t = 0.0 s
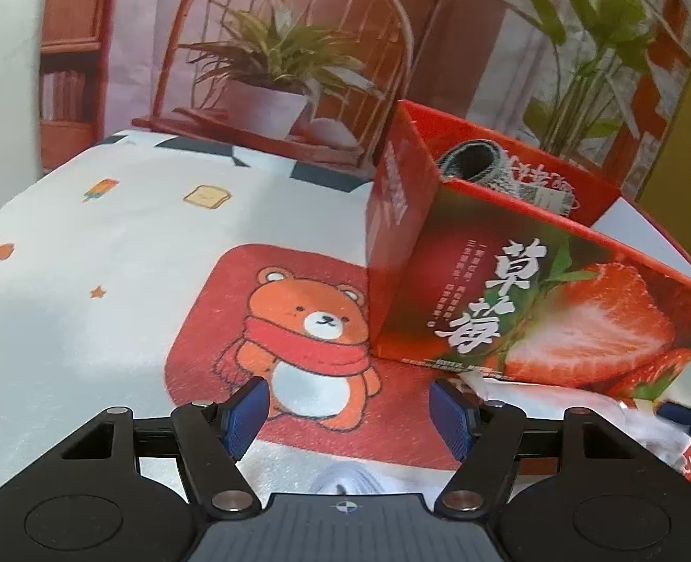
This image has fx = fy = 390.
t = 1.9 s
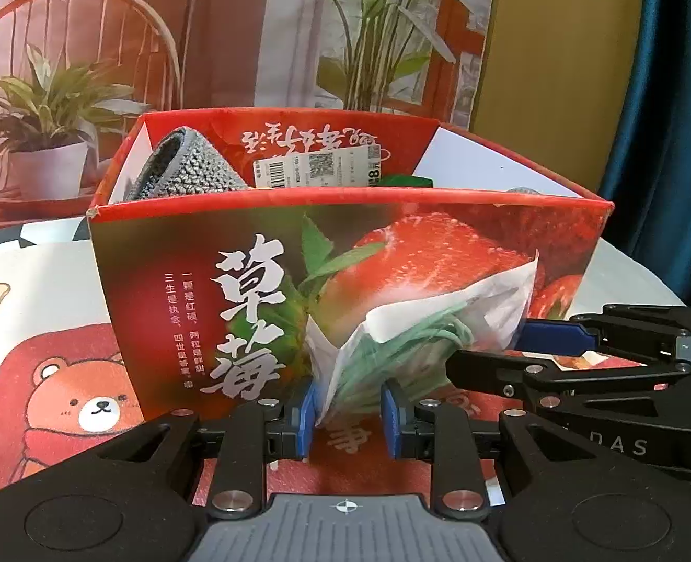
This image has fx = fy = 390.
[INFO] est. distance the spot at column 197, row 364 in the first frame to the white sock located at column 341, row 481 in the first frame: 104 millimetres.
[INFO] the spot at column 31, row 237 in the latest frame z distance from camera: 337 millimetres.
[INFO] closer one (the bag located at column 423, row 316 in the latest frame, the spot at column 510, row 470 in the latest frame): The spot at column 510, row 470 in the latest frame.
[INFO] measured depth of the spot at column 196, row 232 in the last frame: 130 millimetres.
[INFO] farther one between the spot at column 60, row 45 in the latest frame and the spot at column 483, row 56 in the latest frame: The spot at column 483, row 56 in the latest frame.
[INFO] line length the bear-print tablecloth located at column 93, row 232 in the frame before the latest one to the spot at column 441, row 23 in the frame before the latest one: 545 millimetres.
